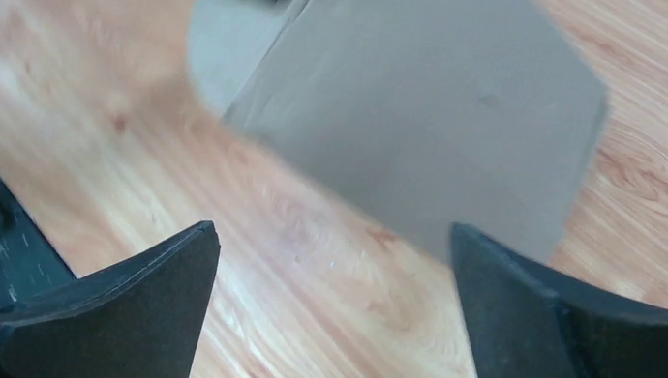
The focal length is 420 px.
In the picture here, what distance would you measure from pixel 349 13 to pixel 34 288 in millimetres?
356

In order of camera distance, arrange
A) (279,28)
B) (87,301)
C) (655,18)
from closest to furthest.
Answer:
1. (87,301)
2. (279,28)
3. (655,18)

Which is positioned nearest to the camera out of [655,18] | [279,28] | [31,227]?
[279,28]

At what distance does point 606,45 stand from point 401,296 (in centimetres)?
26.2

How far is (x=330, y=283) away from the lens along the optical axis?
0.321m

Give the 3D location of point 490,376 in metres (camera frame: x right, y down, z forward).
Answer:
(0.042, 0.051, 0.112)

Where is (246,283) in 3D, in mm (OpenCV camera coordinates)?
(-69, 75, 330)

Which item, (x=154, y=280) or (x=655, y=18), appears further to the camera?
(x=655, y=18)

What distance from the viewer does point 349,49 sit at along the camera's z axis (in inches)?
6.45

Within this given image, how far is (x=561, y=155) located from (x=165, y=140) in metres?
0.312

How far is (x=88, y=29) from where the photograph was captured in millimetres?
411

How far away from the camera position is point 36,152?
1.263 ft

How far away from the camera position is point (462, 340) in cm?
29.8

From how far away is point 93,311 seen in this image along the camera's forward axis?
0.244 ft

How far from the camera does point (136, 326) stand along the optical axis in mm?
89

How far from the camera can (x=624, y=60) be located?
1.079 ft

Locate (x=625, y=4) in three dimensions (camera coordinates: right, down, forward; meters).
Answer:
(0.243, -0.154, 0.339)

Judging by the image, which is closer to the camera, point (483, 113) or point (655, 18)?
point (483, 113)

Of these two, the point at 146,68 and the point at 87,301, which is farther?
the point at 146,68

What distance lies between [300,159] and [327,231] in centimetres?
16.9

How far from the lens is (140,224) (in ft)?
1.160

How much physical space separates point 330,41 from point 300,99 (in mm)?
25
